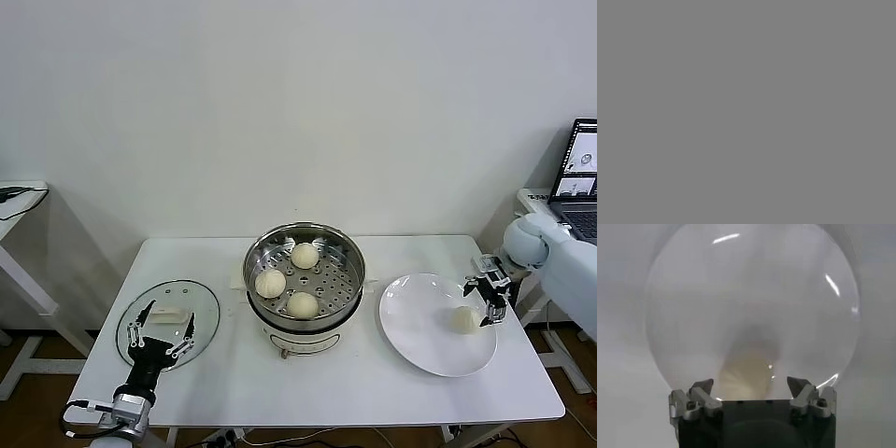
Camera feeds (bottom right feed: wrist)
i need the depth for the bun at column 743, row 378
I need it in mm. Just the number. 313
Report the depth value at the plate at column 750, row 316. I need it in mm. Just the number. 313
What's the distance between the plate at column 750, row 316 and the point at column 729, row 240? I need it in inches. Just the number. 4.5
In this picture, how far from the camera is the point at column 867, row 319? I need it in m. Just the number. 0.333
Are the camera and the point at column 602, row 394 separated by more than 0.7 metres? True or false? False.
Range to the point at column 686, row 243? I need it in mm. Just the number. 280
